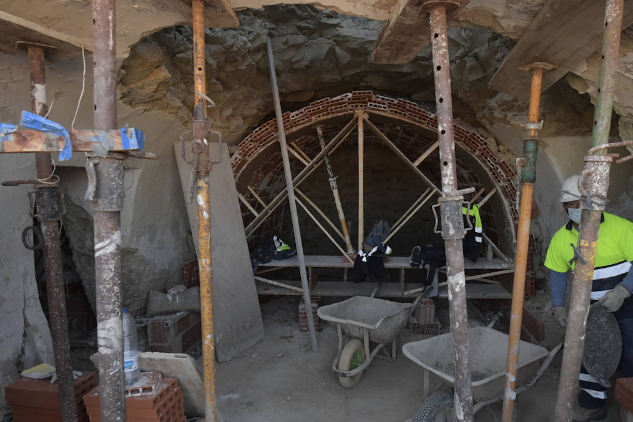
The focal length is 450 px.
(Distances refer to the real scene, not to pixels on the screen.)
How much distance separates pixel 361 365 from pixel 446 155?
286cm

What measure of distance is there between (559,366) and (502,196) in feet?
6.99

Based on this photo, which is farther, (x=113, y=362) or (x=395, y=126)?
(x=395, y=126)

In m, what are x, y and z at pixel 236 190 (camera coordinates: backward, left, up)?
(-6.10, 1.04, 0.27)

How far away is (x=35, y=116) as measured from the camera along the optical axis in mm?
1796

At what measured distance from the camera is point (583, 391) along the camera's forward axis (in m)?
3.58

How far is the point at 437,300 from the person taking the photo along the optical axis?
6.70m

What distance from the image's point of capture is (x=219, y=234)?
552 centimetres

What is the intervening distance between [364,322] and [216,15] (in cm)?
364

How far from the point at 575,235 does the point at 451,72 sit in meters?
2.80

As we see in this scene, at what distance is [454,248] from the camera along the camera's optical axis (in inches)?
92.7

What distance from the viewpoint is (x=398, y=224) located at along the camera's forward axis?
6226mm

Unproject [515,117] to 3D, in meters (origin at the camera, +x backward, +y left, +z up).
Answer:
(-4.99, -2.27, 1.07)

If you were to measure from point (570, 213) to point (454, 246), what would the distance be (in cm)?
165

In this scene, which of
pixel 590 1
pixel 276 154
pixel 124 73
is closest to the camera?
pixel 590 1

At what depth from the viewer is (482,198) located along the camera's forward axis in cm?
626

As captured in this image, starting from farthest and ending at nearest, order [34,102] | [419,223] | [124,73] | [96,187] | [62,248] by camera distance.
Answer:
1. [419,223]
2. [62,248]
3. [124,73]
4. [34,102]
5. [96,187]

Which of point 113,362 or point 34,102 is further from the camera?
point 34,102

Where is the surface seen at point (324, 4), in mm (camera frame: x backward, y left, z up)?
(-2909, -57, 1314)

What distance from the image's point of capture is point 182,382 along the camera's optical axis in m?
3.30

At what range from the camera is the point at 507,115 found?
5.04 meters

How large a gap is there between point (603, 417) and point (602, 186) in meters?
2.73

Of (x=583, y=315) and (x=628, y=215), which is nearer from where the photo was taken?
(x=583, y=315)
